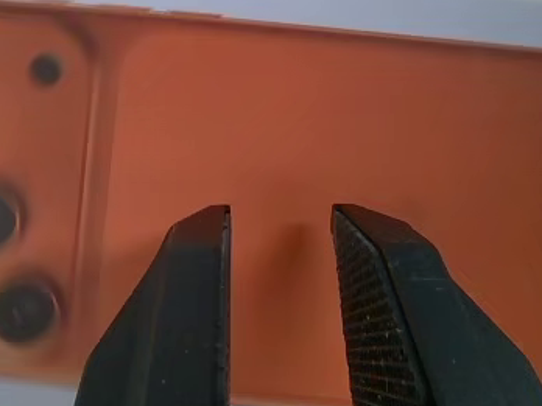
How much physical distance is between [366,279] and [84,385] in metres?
0.04

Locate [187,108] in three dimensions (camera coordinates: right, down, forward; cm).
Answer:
(-1.5, -1.7, 10.9)

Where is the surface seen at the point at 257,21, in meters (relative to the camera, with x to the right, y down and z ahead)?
(-0.002, -0.033, 0.108)

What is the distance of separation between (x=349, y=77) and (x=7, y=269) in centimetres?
7.2

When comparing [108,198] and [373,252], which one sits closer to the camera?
[373,252]

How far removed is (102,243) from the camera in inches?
4.38

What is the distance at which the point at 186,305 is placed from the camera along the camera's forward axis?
0.07 meters

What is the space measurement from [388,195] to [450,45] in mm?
29

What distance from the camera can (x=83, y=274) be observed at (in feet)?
0.37

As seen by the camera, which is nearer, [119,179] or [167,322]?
[167,322]

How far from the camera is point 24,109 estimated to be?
11.0cm

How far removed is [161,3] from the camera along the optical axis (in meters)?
0.11

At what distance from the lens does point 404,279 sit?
0.07 metres

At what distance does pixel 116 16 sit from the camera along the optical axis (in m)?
0.11

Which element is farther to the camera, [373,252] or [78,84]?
[78,84]

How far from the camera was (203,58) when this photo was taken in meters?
0.11

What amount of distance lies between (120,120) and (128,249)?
24mm

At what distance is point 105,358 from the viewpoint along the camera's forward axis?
65mm

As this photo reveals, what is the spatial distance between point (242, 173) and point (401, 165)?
2.9 centimetres

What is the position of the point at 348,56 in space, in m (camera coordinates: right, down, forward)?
(0.014, -0.026, 0.109)

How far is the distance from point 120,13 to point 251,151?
35 millimetres
